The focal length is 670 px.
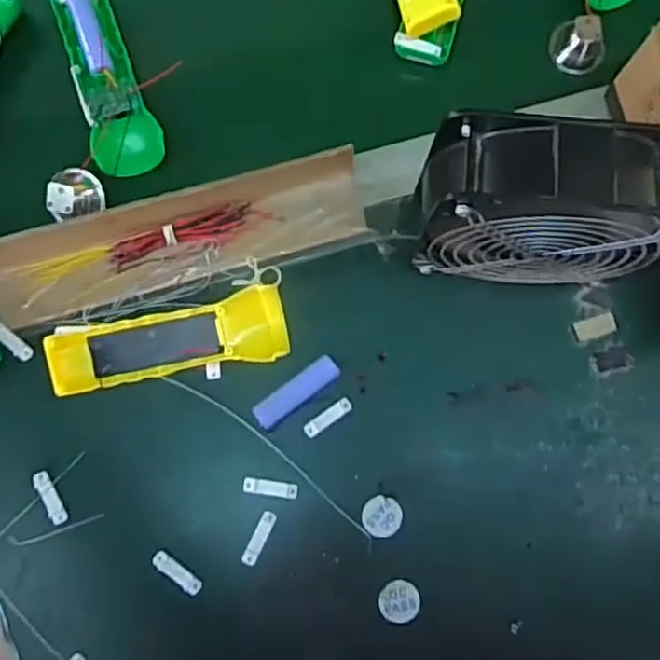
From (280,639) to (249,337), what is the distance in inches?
8.70

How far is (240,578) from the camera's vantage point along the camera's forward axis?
500 mm

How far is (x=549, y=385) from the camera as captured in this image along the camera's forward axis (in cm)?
49.2

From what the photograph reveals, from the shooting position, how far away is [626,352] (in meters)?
0.494

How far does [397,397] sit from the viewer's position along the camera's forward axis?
1.612ft

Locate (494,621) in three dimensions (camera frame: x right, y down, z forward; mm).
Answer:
(115, 204, 471)

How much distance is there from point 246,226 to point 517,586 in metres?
0.322

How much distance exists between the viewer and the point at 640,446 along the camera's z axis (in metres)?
0.488

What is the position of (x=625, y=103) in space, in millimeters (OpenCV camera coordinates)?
(215, -165, 490)

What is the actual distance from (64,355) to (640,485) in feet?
1.381

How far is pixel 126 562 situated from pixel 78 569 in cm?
3.3

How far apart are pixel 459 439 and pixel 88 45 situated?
405 millimetres

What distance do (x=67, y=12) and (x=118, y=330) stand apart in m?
0.253

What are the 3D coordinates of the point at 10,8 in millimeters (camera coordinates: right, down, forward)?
(-248, -249, 521)

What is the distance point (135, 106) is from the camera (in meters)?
0.500

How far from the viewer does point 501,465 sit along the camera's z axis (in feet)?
1.588

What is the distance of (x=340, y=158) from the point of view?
1.533 feet

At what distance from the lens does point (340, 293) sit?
1.638ft
